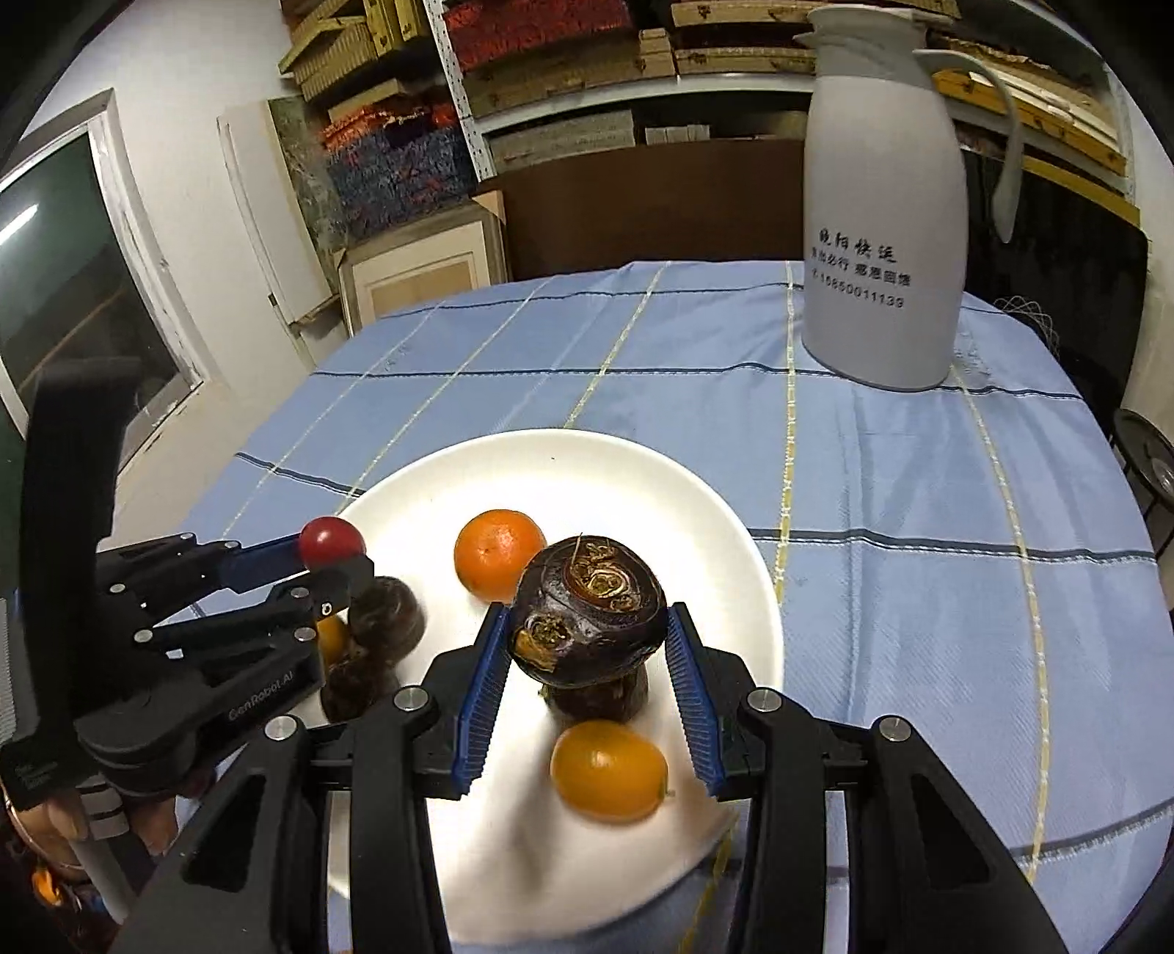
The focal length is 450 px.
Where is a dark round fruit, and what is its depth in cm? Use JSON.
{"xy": [588, 614], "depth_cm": 11.0}
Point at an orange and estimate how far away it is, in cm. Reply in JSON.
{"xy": [495, 548], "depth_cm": 19.8}
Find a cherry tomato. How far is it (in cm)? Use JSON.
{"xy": [328, 541], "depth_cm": 17.1}
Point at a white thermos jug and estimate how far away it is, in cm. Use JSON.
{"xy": [882, 170], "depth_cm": 18.2}
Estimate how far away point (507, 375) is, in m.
0.400
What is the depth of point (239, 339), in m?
0.990
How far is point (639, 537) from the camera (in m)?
0.225
